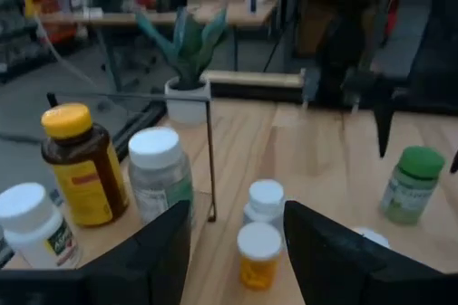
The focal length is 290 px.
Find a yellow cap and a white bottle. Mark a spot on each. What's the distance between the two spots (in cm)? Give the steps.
Yellow cap: at (65, 121), depth ≈ 28.2 cm
White bottle: at (39, 238), depth ≈ 26.1 cm
Difference across the image ≈ 10.9 cm
Depth difference = 28.2 - 26.1 = 2.1 cm
Straight-line distance = sqrt(difference across the image^2 + depth difference^2) = sqrt(10.9^2 + 2.1^2) = 11.1 cm
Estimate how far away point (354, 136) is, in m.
0.575
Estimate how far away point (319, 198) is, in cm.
43.8
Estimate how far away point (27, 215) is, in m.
0.248
